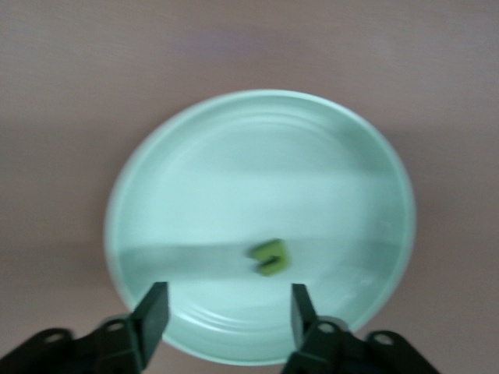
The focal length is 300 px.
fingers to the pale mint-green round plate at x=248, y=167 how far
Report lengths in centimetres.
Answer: 8.2 centimeters
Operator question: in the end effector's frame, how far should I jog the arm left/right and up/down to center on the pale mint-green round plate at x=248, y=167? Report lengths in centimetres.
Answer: 0.9 centimeters right, 6.8 centimeters up
